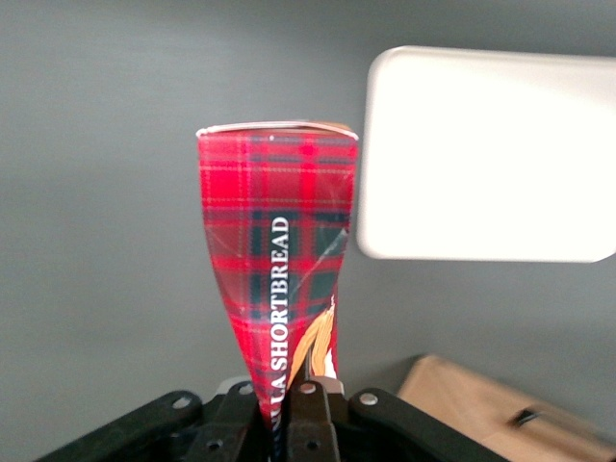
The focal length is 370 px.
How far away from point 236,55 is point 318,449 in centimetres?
45.3

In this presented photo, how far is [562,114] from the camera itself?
47.9 cm

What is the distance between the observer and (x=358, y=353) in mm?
555

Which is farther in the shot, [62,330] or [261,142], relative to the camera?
[62,330]

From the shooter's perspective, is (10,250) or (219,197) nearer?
(219,197)

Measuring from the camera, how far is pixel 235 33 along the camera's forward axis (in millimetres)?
435

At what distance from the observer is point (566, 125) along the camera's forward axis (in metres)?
0.484

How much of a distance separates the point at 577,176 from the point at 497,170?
0.380ft

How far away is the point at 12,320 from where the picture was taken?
50.0cm

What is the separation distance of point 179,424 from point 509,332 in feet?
1.917

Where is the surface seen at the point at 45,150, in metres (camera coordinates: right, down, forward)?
(-0.323, -0.104, 0.451)

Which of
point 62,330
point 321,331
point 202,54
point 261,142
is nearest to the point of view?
point 261,142

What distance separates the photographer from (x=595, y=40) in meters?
0.467

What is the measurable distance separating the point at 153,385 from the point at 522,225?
0.573 metres

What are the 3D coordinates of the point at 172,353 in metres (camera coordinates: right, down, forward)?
(-0.197, 0.168, 0.530)

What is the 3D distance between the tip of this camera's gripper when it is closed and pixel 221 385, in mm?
435

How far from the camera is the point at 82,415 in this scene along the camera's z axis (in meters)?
0.543

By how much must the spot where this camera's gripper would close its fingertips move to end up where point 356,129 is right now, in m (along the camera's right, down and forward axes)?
(0.070, -0.188, 0.310)

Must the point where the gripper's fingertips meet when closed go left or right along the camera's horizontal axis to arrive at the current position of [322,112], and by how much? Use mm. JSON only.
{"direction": "right", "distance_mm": 27}

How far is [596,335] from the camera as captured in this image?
0.581m

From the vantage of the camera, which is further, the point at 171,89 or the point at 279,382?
the point at 171,89

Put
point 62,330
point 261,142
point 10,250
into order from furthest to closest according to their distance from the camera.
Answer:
point 62,330 > point 10,250 > point 261,142

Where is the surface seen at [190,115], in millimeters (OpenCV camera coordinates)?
(-147, -148, 454)

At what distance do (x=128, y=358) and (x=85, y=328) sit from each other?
2.81 inches

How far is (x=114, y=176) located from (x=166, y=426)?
0.438m

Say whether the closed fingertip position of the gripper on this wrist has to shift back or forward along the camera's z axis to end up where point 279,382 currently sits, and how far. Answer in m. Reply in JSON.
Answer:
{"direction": "back", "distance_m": 0.054}

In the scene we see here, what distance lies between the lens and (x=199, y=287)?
508mm
